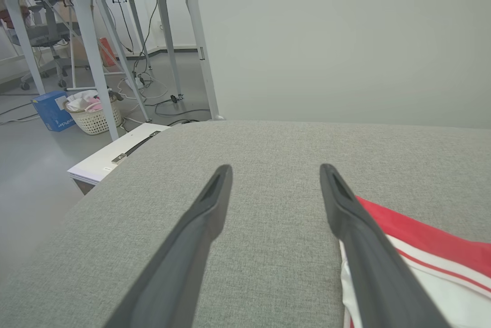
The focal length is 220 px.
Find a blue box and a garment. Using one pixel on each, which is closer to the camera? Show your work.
Blue box: pixel (47, 103), depth ≈ 123.6 cm
Garment: pixel (488, 281), depth ≈ 16.9 cm
Compare the depths: 16.9 < 123.6
Answer: garment
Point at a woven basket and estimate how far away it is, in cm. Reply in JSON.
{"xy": [90, 121], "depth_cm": 118.3}
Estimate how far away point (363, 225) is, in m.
0.07
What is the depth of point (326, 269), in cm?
19.7
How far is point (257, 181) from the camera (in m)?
0.29
